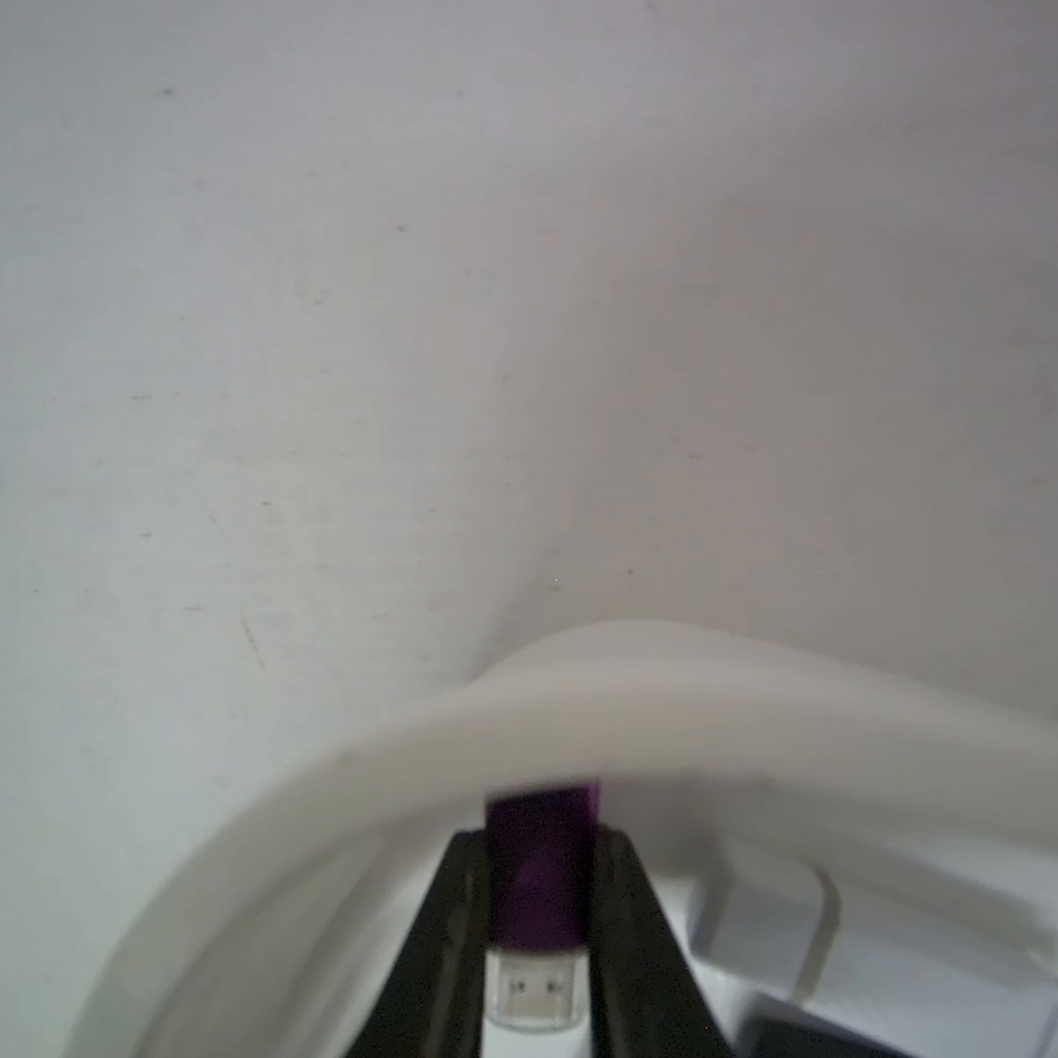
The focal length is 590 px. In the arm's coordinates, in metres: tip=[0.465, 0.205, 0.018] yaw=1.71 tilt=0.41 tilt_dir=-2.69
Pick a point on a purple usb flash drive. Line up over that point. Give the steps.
Purple usb flash drive: pixel (540, 878)
Spot straight below the gripper: (522, 866)
Gap right in the image ≈ 0.004 m
Gap up in the image ≈ 0.005 m (as if seen from straight overhead; perspective puts the point's pixel below the landing spot)
Image right, in the arm's axes = (cos(yaw), sin(yaw)) = (cos(1.71), sin(1.71)) = (-0.139, 0.990)
Image up, in the arm's axes = (-sin(yaw), cos(yaw)) = (-0.990, -0.139)
Move = gap right * image right + gap up * image up = 0.004 * (-0.139, 0.990) + 0.005 * (-0.990, -0.139) = (-0.006, 0.003) m
Target = tip + move = (0.465, 0.205) + (-0.006, 0.003) = (0.459, 0.208) m
Distance to move = sqrt((-0.006)^2 + 0.003^2) = 0.007 m
Already lined up (within 0.02 m)? 0.007 < 0.02, so yes
